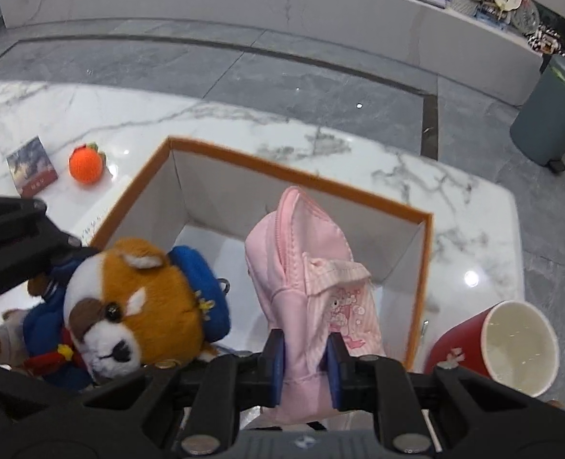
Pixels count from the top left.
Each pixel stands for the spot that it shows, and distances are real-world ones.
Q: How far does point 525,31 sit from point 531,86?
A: roughly 259 millimetres
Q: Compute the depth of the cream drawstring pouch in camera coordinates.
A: I don't see the cream drawstring pouch anywhere in the frame.
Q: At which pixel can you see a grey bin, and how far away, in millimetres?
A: 554,113, 934 millimetres
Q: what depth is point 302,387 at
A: roughly 117 millimetres
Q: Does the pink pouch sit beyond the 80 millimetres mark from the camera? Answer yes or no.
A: yes
